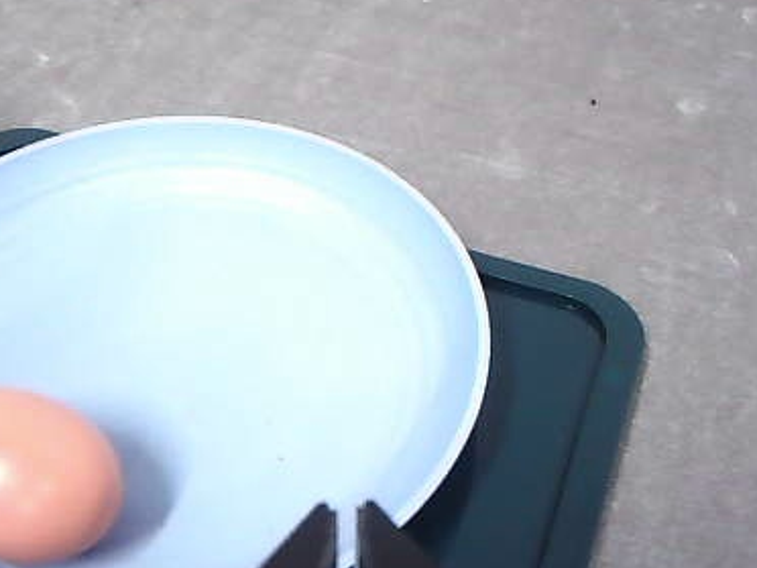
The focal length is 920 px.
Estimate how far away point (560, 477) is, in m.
0.272
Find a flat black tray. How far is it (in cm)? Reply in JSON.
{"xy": [560, 393], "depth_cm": 29.2}
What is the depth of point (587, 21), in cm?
43.6
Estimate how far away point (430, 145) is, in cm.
37.8
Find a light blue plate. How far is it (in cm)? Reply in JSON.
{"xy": [204, 294], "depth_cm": 31.5}
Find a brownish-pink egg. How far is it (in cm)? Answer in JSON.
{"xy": [13, 475], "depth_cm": 22.6}
